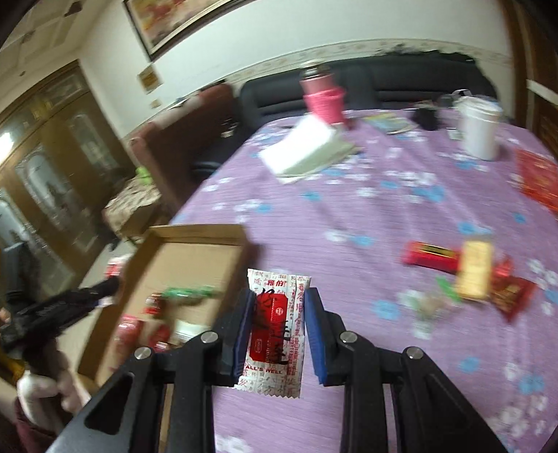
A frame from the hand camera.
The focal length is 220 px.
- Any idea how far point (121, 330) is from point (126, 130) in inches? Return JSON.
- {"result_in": 127.9}
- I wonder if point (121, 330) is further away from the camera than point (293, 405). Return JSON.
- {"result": true}
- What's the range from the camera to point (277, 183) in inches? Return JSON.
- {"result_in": 15.8}
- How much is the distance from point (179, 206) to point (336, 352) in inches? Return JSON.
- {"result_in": 57.8}
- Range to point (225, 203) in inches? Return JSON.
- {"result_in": 16.1}
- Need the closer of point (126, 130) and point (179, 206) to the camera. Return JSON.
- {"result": "point (179, 206)"}
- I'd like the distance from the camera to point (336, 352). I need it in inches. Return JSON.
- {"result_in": 2.8}
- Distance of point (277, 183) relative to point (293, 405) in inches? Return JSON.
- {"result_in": 13.6}
